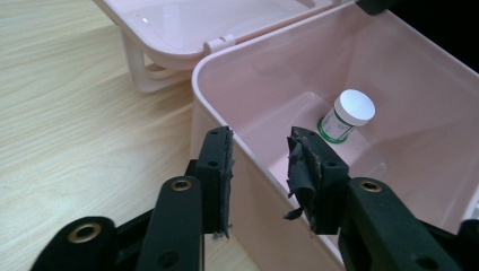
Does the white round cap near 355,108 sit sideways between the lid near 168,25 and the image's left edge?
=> No
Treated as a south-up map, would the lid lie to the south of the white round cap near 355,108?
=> Yes
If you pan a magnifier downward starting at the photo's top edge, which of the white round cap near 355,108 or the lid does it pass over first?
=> The lid
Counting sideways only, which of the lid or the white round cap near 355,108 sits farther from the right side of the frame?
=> The lid
